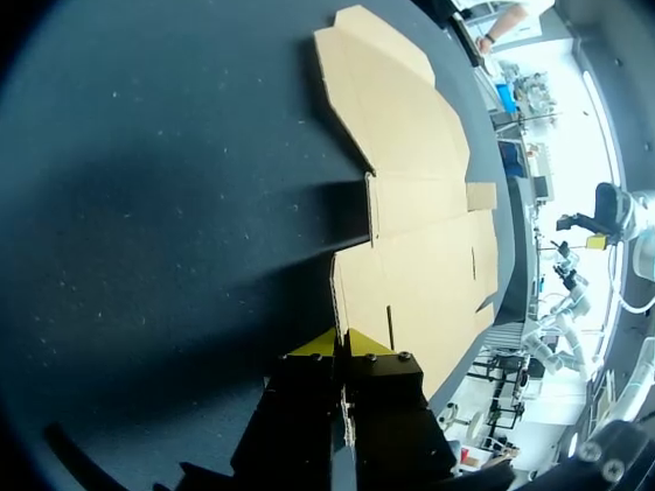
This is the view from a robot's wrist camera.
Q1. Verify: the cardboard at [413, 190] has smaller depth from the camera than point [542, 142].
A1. yep

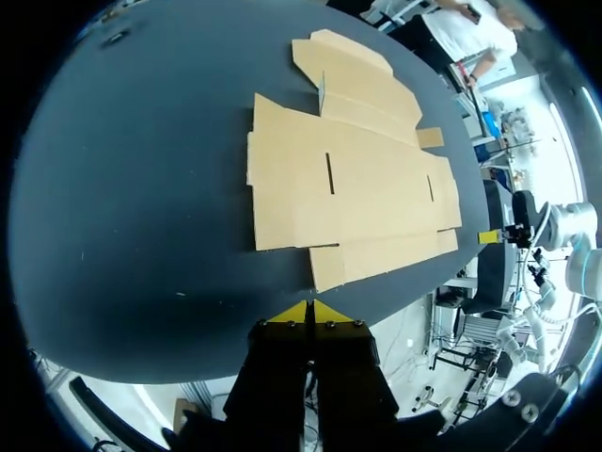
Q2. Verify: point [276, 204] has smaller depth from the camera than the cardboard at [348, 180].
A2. yep

